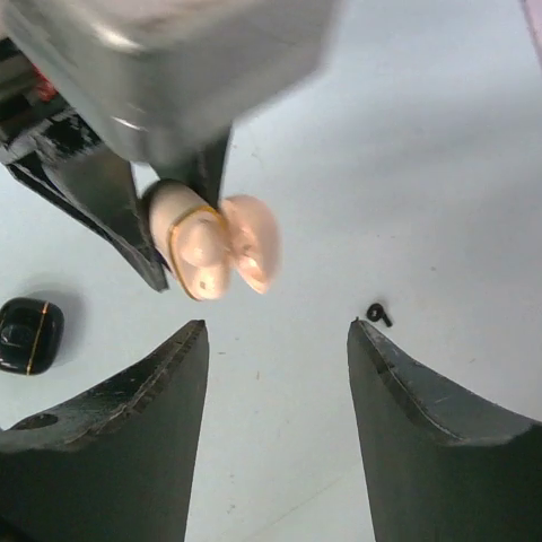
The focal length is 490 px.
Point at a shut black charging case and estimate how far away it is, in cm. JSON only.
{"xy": [26, 334], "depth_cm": 33.4}
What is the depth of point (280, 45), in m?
0.069
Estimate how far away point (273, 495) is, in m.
0.411
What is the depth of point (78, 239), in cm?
37.4
